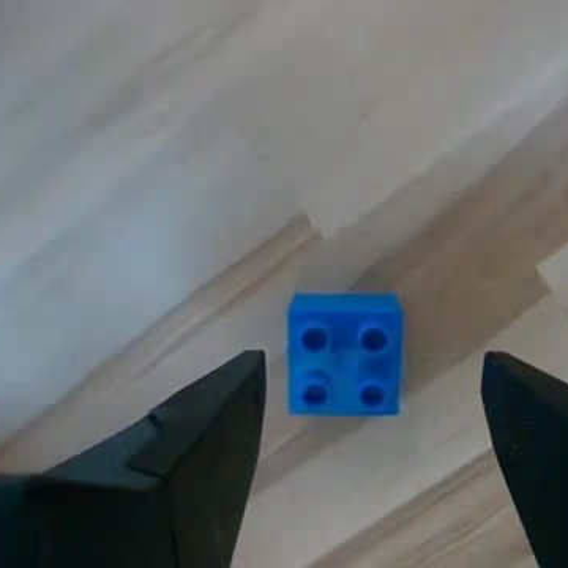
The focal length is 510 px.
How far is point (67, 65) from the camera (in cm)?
14.2
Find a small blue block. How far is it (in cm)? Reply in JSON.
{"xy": [344, 325], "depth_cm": 13.9}
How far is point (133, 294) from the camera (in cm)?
15.6
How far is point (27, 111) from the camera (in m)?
0.145
